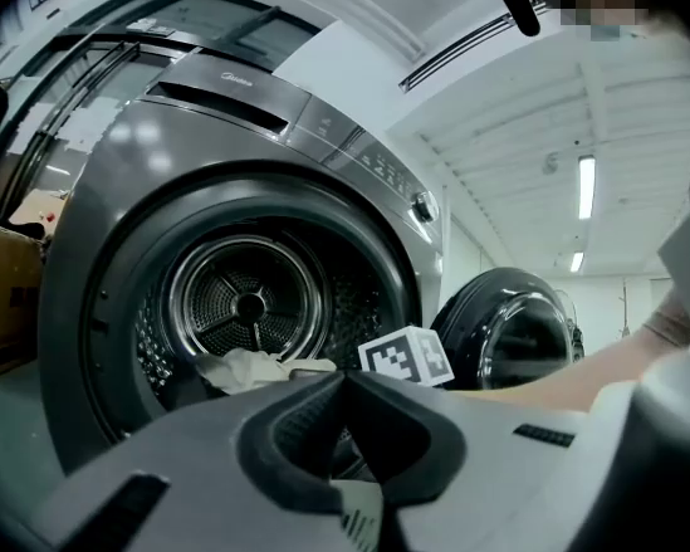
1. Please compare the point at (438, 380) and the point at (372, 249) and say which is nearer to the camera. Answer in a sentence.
The nearer one is the point at (438, 380).
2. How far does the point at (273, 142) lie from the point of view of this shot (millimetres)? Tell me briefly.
Around 181 mm.
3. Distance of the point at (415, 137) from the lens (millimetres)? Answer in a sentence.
The point at (415, 137) sits about 1792 mm away.
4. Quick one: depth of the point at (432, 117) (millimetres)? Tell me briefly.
1367 mm.
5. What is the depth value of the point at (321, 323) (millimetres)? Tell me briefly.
Around 706 mm.
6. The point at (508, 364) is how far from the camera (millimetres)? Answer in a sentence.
That's 265 mm.
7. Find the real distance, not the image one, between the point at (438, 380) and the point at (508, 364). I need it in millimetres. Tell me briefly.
231 mm
